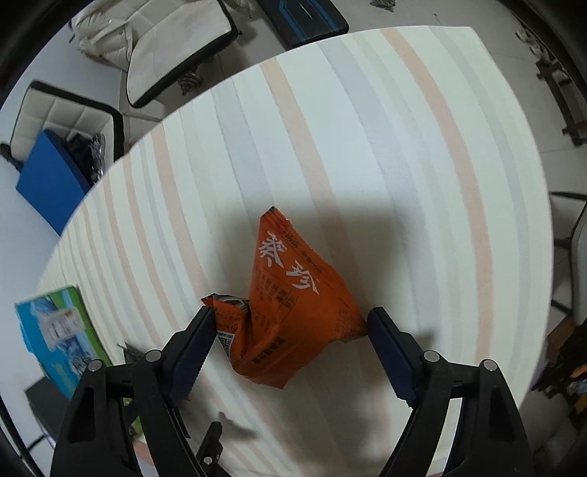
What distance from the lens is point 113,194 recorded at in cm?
14.9

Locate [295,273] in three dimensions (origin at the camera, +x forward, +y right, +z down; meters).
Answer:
(0.085, 0.001, 0.010)

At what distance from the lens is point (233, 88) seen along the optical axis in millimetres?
110

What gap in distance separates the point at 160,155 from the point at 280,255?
0.120 metres

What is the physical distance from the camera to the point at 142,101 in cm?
48.4

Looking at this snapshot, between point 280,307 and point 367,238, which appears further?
point 367,238

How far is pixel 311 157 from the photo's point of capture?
0.357ft

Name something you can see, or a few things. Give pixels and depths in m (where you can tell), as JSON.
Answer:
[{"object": "orange packet", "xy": [289, 312], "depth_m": 0.081}, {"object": "carton", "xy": [55, 330]}]

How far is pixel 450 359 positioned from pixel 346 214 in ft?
0.387

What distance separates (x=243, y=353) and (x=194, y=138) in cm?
12.9

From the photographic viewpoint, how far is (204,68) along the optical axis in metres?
0.802

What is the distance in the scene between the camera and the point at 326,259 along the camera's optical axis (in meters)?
0.116

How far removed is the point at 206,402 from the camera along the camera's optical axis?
0.165 meters

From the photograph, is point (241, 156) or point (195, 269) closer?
point (241, 156)

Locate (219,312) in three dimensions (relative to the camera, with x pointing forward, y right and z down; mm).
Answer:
(104, -35, 31)

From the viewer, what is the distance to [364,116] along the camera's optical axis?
9.8cm

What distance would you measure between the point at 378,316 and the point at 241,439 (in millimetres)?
202

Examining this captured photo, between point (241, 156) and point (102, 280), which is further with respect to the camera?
point (102, 280)
